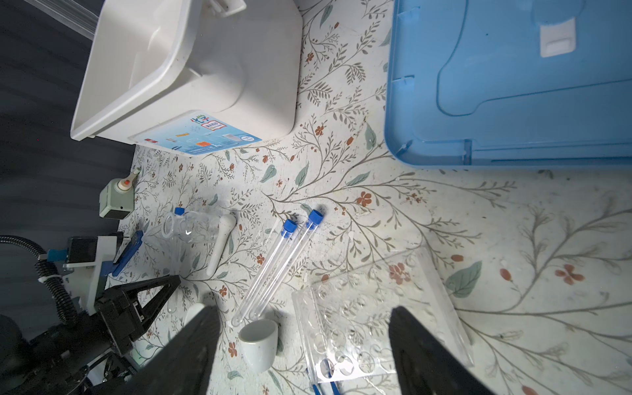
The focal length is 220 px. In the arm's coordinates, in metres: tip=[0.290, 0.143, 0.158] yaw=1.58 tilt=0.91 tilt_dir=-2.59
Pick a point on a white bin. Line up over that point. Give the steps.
White bin: pixel (192, 77)
Where the gripper would land: (385, 285)
Error right in the image ≈ -0.105 m
Error up in the image ≈ 0.161 m
Image right, in the arm's axes = (cos(yaw), sin(yaw)) = (cos(1.58), sin(1.58)) = (-0.009, 1.000)
Image up, in the arm's axes = (-sin(yaw), cos(yaw)) = (-1.000, -0.009)
Move = error right × image right + error up × image up = -0.105 × (-0.009, 1.000) + 0.161 × (-1.000, -0.009) = (-0.160, -0.106) m
New position = tip + move = (0.290, 0.143) + (-0.160, -0.106) = (0.130, 0.037) m
Length of the move = √((-0.160)² + (-0.106)²) = 0.192 m
Already lined up (within 0.02 m)? 0.192 ≥ 0.02, so no
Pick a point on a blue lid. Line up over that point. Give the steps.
Blue lid: pixel (314, 216)
Where the gripper would land: (385, 285)
Error right in the image ≈ -0.070 m
Error up in the image ≈ 0.069 m
Image right, in the arm's axes = (cos(yaw), sin(yaw)) = (cos(1.58), sin(1.58)) = (-0.009, 1.000)
Image up, in the arm's axes = (-sin(yaw), cos(yaw)) = (-1.000, -0.009)
Move = error right × image right + error up × image up = -0.070 × (-0.009, 1.000) + 0.069 × (-1.000, -0.009) = (-0.068, -0.071) m
New position = tip + move = (0.290, 0.143) + (-0.068, -0.071) = (0.222, 0.072) m
Length of the move = √((-0.068)² + (-0.071)²) = 0.098 m
Already lined up (within 0.02 m)? 0.098 ≥ 0.02, so no
